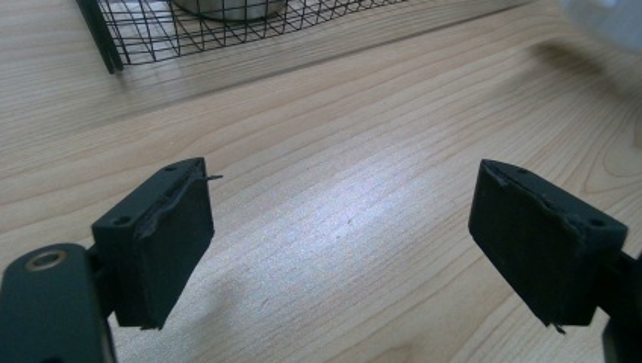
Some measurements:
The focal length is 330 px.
**Question:** Who is nearer to the camera, the surface at (162, 304) or the surface at (235, 139)?
**Answer:** The surface at (162, 304).

**Question:** From where this photo was taken, how far away is the surface at (306, 214)? I need it in cm.
**Answer:** 14.9 cm.

**Question:** is the surface at (495, 207) behind the surface at (497, 155) depth-wise
Answer yes or no.
**Answer:** No.

**Question:** Would you say the surface at (317, 289) sits under 20 cm away from the camera? Answer yes or no.
**Answer:** Yes.

**Question:** depth of the surface at (277, 198)
I need it in cm.
**Answer:** 15.1 cm.

**Question:** Could you tell me how far apart the surface at (162, 304) and the surface at (317, 289) really are? I need it in cm.
**Answer:** 6.9 cm.

